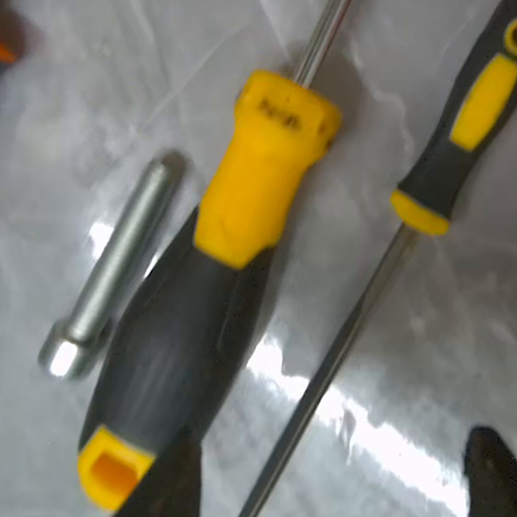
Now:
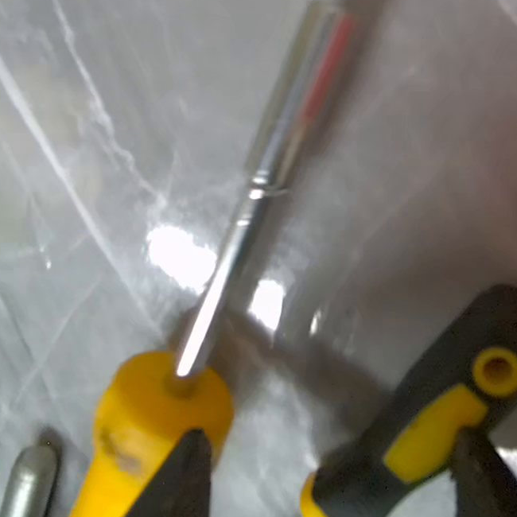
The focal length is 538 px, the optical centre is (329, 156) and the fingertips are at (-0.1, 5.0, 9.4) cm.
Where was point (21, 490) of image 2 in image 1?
[152, 181]
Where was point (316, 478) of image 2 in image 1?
[405, 177]
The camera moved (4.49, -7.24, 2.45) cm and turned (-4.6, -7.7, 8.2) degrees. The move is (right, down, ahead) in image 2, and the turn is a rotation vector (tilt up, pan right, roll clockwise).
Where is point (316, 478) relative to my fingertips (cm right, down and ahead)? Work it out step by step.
Same point in image 1: (405, 177)
Lens distortion: small
With the camera's turn undone = (405, 177) rotated by (4.6, 7.7, -8.2) degrees = (480, 117)
Disparity in y = 117 − 478 = -361 px
Pixels from centre = 117 − 156 = -39 px
Depth = (focal length × move down − pixels from centre × move ahead) ÷ disparity = (538 × (-7.24) − (-39) × 2.45) ÷ (-361) = (-3895.12 − (-95.55)) ÷ (-361) = -3799.57 ÷ (-361) = 10.5 cm
Right of the camera ≈ -0.3 cm
Down from the camera ≈ 5.9 cm
From the fingertips = (right, down, depth) − fingertips = (-0.3, 5.9, 10.5) − (-0.1, 5.0, 9.4) = (-0.2, 0.9, 1.1) cm
Between the fingers? maybe
